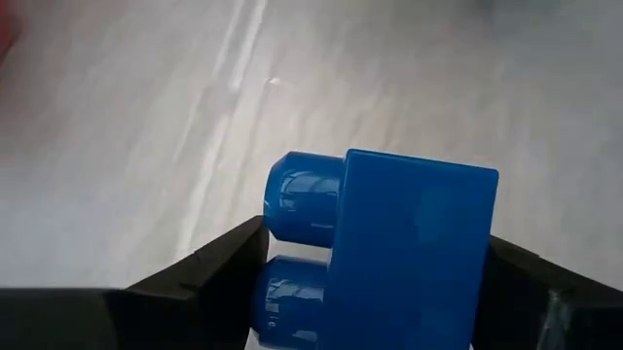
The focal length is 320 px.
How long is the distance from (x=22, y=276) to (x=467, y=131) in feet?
0.859

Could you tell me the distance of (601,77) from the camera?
23.7 centimetres

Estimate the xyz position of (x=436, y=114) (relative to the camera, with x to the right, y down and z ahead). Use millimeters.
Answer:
(81, -43, 209)

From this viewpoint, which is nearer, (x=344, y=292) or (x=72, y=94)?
(x=344, y=292)

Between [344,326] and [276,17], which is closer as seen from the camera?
[344,326]

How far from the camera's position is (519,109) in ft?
0.718

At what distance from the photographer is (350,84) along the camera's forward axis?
0.682ft

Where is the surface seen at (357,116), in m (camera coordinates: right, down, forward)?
(0.028, -0.040, 0.201)

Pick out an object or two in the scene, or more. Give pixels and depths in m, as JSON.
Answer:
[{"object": "blue brick", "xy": [384, 247], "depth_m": 0.072}]

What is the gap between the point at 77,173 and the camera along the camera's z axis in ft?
0.555

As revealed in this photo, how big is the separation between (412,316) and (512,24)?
0.865ft

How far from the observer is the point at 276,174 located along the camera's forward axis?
84mm

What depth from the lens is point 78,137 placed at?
6.90 inches

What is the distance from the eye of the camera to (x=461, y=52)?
22.8 cm

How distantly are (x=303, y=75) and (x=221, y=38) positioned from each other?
0.195 feet

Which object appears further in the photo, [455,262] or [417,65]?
[417,65]

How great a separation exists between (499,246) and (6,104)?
248 mm

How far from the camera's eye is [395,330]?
0.233ft
